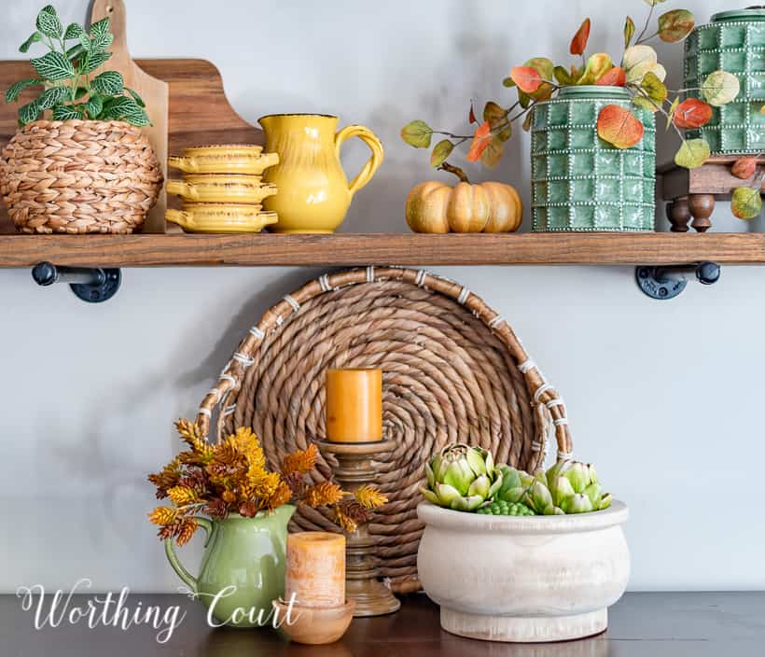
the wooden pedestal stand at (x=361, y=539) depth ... 2.096 m
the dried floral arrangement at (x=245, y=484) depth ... 2.001 m
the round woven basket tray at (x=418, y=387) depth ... 2.219 m
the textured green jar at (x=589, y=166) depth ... 2.018 m
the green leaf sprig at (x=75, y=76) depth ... 2.042 m
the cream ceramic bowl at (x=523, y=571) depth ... 1.943 m
